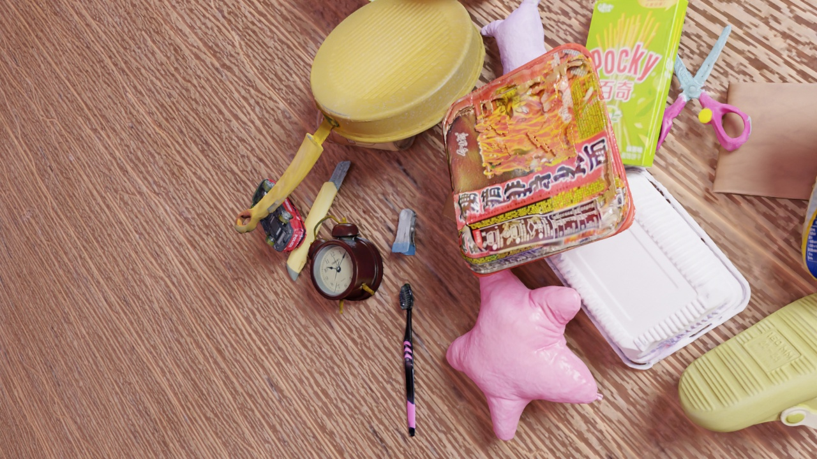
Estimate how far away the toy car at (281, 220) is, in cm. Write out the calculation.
Edges: (262, 179), (292, 251)
Real span parallel to the image plane ~ 10.6 cm
Span in the image = sqrt((292 - 262)**2 + (251 - 179)**2) = 78 px
Focal length ~ 590 px
Depth = focal length * real span / span in the image = 590 * 10.6 / 78 = 80.2 cm
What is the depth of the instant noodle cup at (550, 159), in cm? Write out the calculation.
Edges: (504, 75), (554, 254)
Real span parallel to the image plane ~ 17.4 cm
Span in the image = sqrt((554 - 504)**2 + (254 - 75)**2) = 186 px
Depth = focal length * real span / span in the image = 590 * 17.4 / 186 = 55.2 cm
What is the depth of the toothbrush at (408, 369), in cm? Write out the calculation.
Edges: (406, 282), (408, 432)
Real span parallel to the image plane ~ 18.3 cm
Span in the image = sqrt((408 - 406)**2 + (432 - 282)**2) = 150 px
Depth = focal length * real span / span in the image = 590 * 18.3 / 150 = 72.0 cm
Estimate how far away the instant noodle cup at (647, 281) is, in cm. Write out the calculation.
Edges: (627, 168), (746, 307)
Real span parallel to the image plane ~ 17.4 cm
Span in the image = sqrt((746 - 627)**2 + (307 - 168)**2) = 183 px
Depth = focal length * real span / span in the image = 590 * 17.4 / 183 = 56.1 cm
